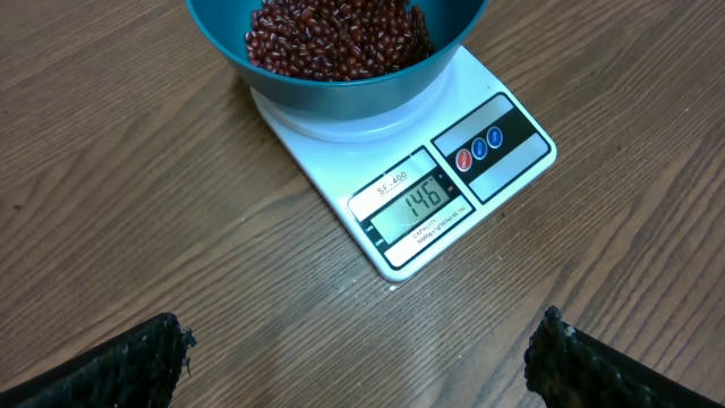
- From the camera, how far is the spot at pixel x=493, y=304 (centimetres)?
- 23.5 cm
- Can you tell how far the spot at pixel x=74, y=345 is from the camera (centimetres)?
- 22.7 cm
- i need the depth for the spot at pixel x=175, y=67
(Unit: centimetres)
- 29.7 cm
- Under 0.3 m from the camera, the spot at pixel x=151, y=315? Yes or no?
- yes
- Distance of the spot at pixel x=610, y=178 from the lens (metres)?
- 0.263 m
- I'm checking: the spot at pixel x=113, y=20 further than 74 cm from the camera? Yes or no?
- no
